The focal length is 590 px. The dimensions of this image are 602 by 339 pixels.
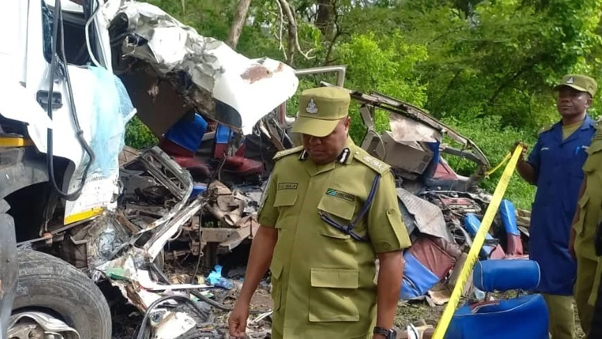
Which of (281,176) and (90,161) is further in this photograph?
(90,161)

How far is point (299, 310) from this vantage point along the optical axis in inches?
92.6

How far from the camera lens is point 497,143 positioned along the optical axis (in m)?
10.7

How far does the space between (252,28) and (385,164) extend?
12.1m

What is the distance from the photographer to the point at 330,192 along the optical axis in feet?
7.63

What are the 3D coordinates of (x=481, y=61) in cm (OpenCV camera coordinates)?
(422, -251, 1370)

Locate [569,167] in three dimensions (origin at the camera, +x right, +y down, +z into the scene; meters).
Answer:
(1.82, -0.02, 3.98)

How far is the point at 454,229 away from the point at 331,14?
874 cm

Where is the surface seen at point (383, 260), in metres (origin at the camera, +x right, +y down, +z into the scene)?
(0.33, 0.36, 2.32)

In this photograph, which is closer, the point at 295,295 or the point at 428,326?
the point at 295,295

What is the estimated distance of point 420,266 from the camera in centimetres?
563

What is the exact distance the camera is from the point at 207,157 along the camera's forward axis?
6.58 m

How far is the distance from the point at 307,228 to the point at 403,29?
1214 cm

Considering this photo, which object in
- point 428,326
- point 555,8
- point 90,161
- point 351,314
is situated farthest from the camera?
point 555,8

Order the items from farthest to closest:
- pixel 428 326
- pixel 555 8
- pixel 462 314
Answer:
1. pixel 555 8
2. pixel 428 326
3. pixel 462 314

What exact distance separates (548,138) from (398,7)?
1077 cm

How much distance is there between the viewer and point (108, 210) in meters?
4.00

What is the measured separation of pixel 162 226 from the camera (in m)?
4.90

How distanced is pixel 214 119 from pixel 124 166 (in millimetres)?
1390

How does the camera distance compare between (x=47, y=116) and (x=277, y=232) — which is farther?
(x=47, y=116)

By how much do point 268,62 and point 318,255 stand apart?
309 centimetres

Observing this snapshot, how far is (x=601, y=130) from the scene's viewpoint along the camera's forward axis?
11.6 ft

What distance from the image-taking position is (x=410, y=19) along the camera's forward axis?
1386 cm
